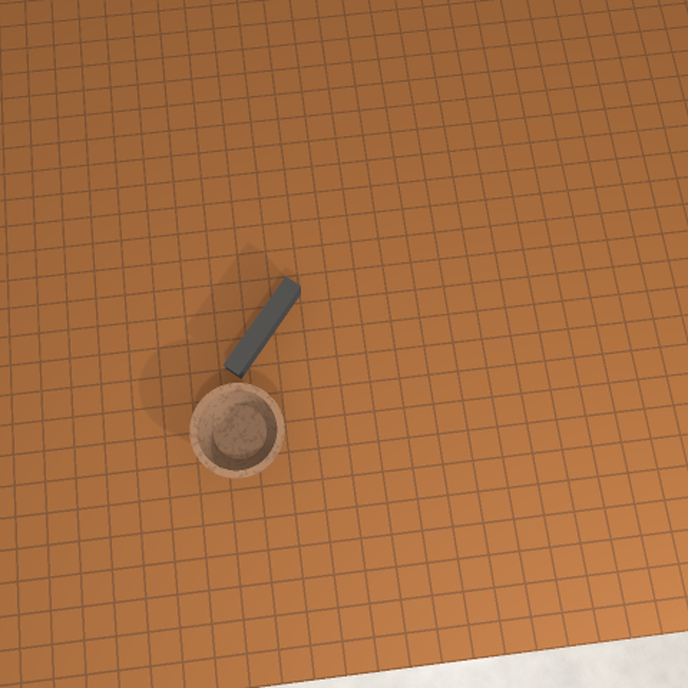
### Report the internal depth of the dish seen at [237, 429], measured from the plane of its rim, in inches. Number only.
0.8

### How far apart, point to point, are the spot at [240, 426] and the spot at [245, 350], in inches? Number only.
2.0

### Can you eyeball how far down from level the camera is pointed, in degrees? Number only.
78

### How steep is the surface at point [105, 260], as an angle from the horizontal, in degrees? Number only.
0

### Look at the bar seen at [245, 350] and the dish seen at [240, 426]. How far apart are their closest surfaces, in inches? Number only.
0.3

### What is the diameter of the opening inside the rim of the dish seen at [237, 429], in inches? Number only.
2.0

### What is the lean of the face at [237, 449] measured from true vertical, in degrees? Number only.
89

